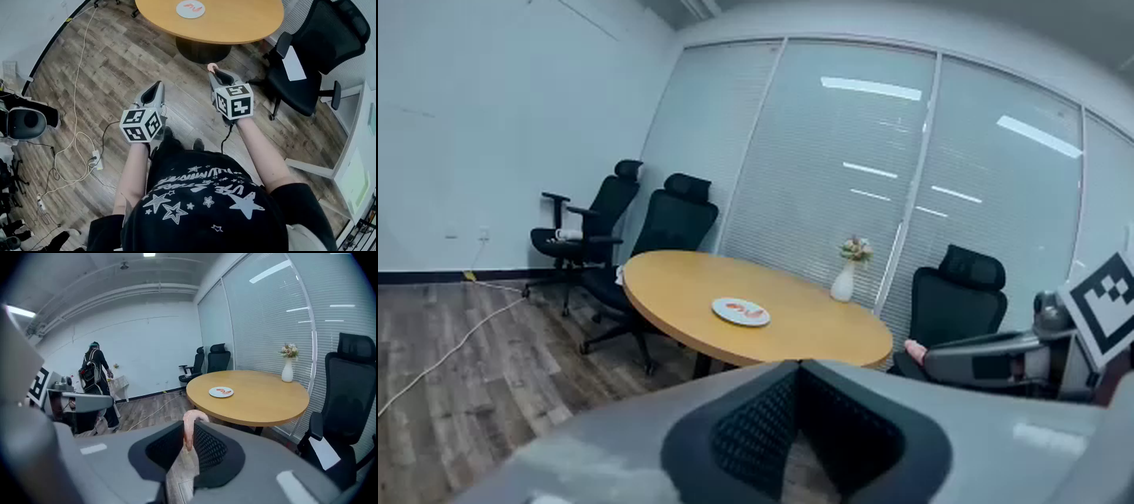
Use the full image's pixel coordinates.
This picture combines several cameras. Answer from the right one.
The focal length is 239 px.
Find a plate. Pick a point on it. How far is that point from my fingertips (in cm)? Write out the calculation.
Where the fingertips would meet: at (804, 343), depth ≈ 11.0 cm
Plate: at (740, 312), depth ≈ 59.0 cm
Ahead = object depth − fingertip depth = 59.0 − 11.0 = 48.0 cm
Right of the fingertips ≈ -12.7 cm
Down from the fingertips ≈ 14.7 cm
Distance = √(ahead² + right² + down²) = √(48.0² + (-12.7)² + 14.7²) = 51.8 cm
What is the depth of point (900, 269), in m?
1.188
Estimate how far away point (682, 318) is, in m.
0.465
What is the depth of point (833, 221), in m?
1.316
